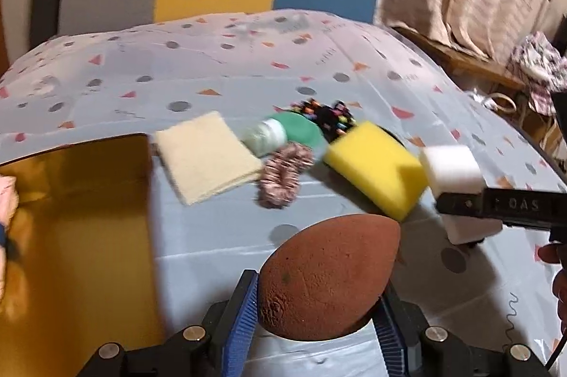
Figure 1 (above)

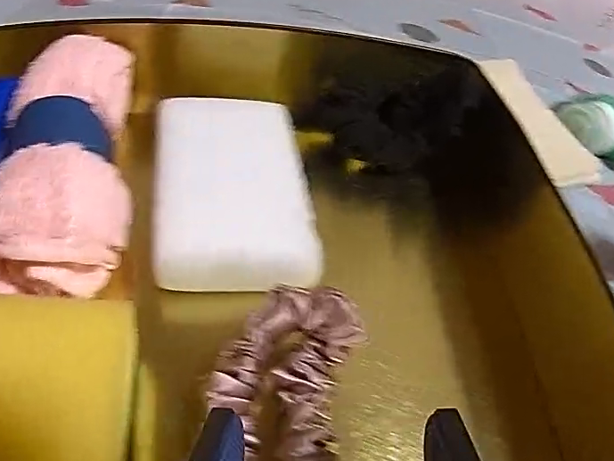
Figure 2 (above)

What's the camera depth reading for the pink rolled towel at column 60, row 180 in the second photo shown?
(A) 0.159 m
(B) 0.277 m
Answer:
(A) 0.159 m
